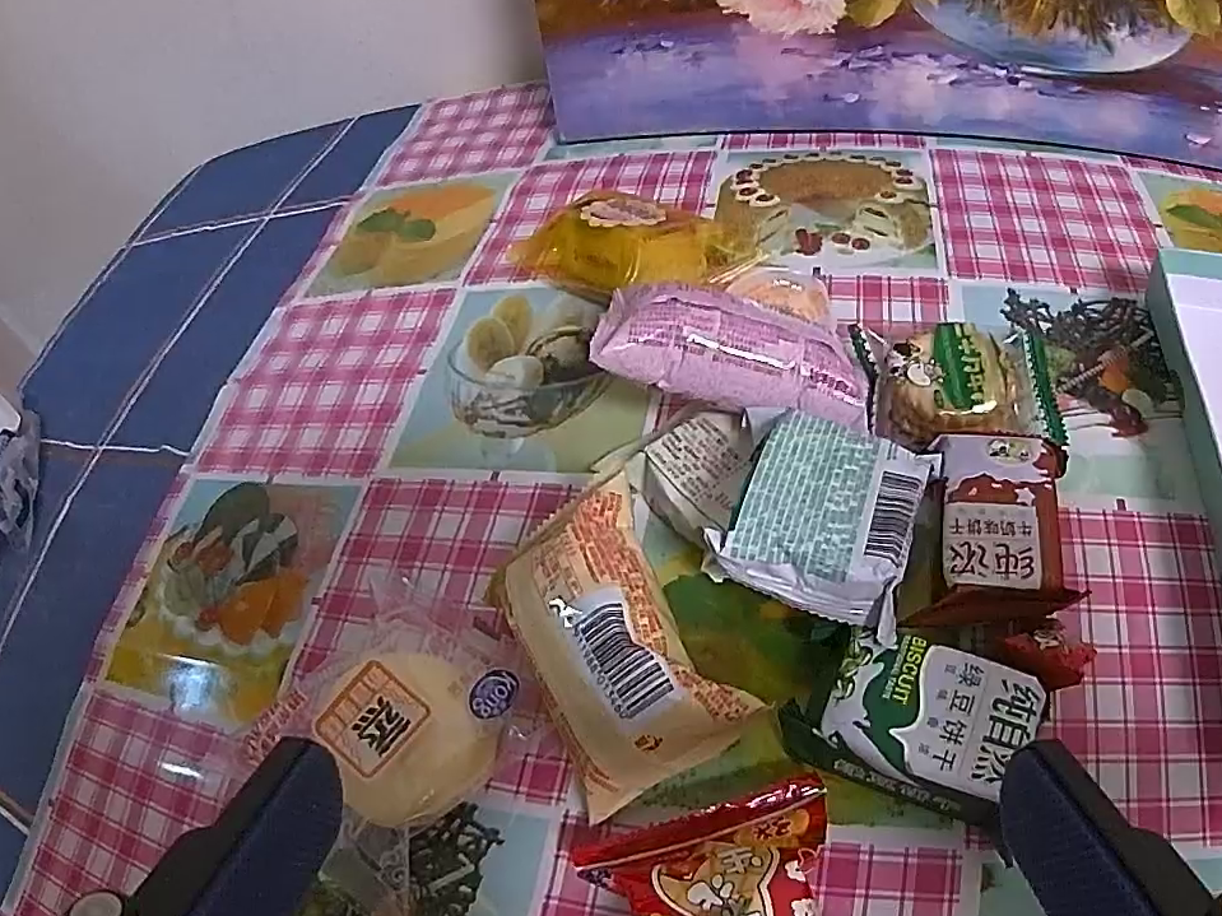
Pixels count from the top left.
With scissors working down from the picture's top, which of the pink packet near (x=721, y=342) or the yellow packet near (x=611, y=647) do they reach first?
the pink packet
Does moving the pink packet near (x=721, y=342) rightward, as the camera sees it, eat into the gap between it and the green biscuit packet near (x=925, y=724)?
yes
A hand sweeping in sideways from the right side of the frame would come level with which one first, the pink packet near (x=721, y=342) or the green biscuit packet near (x=925, y=724)?
the green biscuit packet
